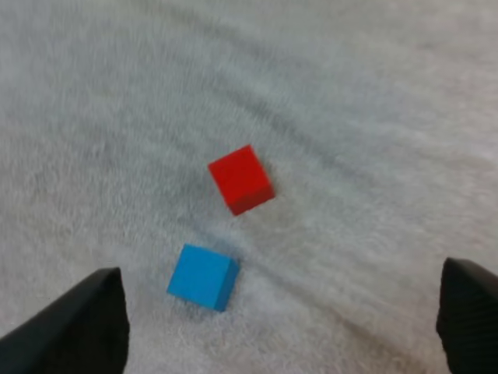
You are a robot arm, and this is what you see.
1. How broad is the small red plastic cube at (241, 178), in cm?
3.8
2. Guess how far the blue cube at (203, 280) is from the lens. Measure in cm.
34.6
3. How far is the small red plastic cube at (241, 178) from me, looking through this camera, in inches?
14.7
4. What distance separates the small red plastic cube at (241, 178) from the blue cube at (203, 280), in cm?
8.4
